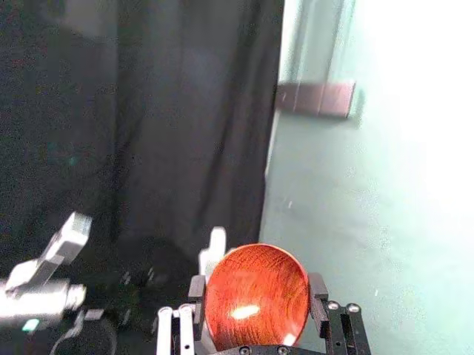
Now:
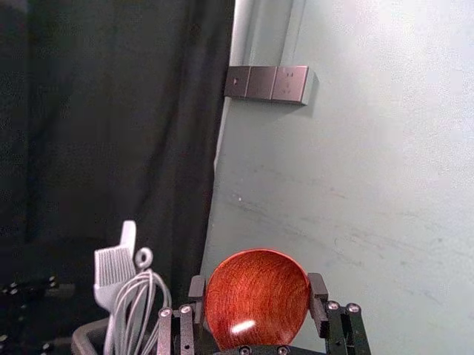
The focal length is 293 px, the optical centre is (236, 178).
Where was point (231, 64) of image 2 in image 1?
[281, 81]
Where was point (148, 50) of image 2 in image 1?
[208, 74]
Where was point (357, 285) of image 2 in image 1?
[404, 286]
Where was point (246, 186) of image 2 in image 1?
[295, 191]
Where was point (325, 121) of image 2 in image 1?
[371, 133]
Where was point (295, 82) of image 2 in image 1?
[342, 97]
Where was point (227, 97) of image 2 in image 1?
[276, 111]
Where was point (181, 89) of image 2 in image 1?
[236, 105]
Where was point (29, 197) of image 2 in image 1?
[115, 202]
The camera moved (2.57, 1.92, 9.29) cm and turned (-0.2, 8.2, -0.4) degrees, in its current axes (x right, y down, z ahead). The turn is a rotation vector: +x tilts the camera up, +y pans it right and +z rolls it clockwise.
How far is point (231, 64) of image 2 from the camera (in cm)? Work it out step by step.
Same point in image 1: (281, 81)
Lens distortion: small
Without the rotation = (281, 81) rotated by (0.2, -8.2, 0.4) degrees = (239, 81)
Disparity in y = 81 - 64 = 17 px
Pixels from centre = 81 - 178 = -97 px
Depth = (focal length * move down - pixels from centre * move ahead) / disparity = (293 * 1.92 - (-97) * 9.29) / 17 = (562.56 - (-901.13)) / 17 = 1463.69 / 17 = 86.1 cm
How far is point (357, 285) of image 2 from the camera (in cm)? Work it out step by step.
Same point in image 1: (404, 286)
Lens distortion: small
Without the rotation = (404, 286) rotated by (0.2, -8.2, 0.4) degrees = (351, 279)
Disparity in x = 351 - 357 = -6 px, too small to triangulate
Depth ≈ 65.5 cm
